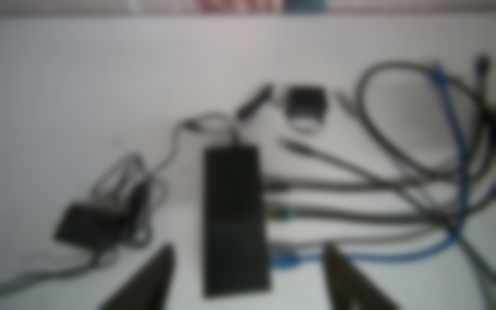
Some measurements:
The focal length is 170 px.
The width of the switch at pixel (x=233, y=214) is six centimetres.
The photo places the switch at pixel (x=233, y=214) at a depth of nineteen centimetres.
